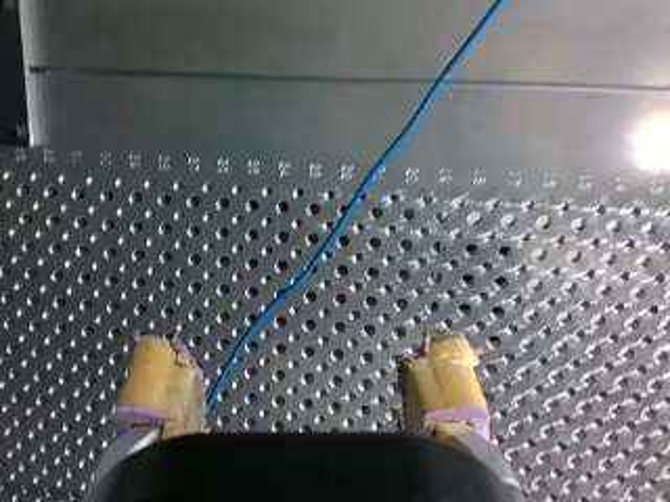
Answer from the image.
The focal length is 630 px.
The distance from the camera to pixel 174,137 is 40.1 cm.
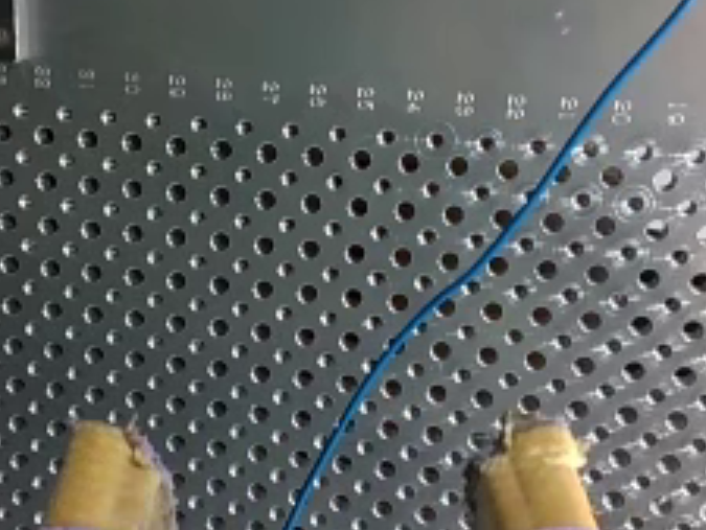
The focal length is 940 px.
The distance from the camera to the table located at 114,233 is 41.8 cm.
